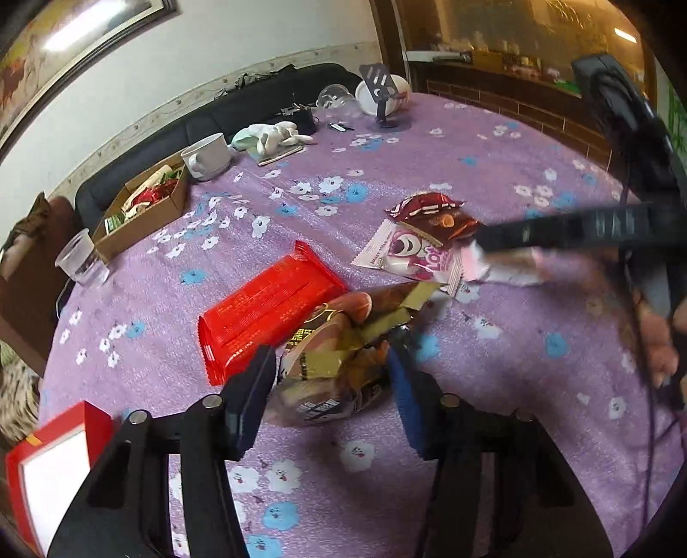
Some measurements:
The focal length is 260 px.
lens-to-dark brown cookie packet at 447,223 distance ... 17.5 cm
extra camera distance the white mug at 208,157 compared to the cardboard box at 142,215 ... 6.7 cm
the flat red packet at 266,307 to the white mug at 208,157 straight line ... 34.4 cm
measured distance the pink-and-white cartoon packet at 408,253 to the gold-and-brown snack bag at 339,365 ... 10.0 cm
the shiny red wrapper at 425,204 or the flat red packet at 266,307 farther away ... the shiny red wrapper
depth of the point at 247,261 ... 22.6 cm
